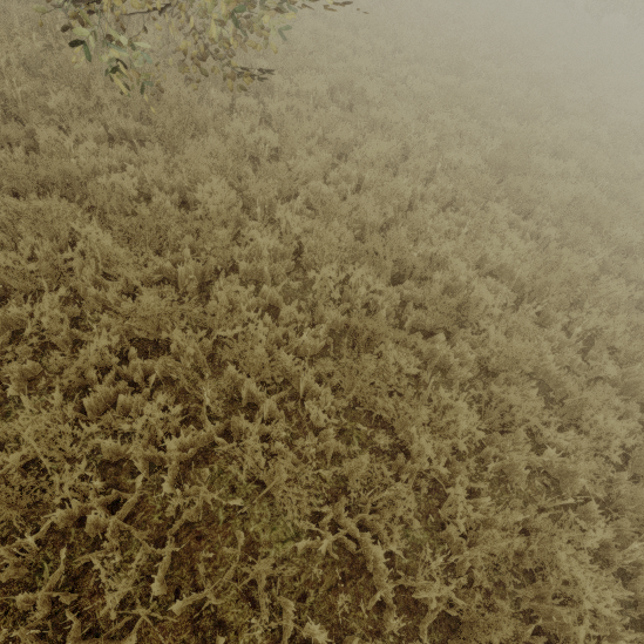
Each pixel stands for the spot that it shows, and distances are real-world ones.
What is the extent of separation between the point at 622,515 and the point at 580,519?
376 mm

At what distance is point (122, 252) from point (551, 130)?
33.3 feet

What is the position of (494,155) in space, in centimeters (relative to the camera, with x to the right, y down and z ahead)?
(343, -333, 735)

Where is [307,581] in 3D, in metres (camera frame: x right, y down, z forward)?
(-0.11, 2.12, 3.15)

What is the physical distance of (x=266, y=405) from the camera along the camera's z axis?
357 cm

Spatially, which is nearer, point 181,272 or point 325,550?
point 325,550

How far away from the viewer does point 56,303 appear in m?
3.65

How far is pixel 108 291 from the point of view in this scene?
399 cm

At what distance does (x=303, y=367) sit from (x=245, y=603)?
1978 millimetres

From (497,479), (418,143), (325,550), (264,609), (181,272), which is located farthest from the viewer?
(418,143)

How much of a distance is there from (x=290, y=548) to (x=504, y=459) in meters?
2.39

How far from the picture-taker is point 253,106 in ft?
23.1

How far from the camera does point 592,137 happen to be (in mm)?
10113

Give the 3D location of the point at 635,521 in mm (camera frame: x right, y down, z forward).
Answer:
(3040, 1927, 3691)

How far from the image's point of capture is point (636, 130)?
10.7 meters

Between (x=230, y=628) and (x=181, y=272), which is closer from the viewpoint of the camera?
(x=230, y=628)

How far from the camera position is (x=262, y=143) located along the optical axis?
245 inches

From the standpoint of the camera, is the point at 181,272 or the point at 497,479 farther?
the point at 181,272

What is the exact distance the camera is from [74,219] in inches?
179

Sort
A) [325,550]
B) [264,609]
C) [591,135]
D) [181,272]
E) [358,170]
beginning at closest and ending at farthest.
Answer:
[264,609] → [325,550] → [181,272] → [358,170] → [591,135]

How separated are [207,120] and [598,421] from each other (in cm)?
688

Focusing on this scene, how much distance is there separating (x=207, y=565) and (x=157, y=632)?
1.59ft

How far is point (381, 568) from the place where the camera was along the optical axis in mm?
3139
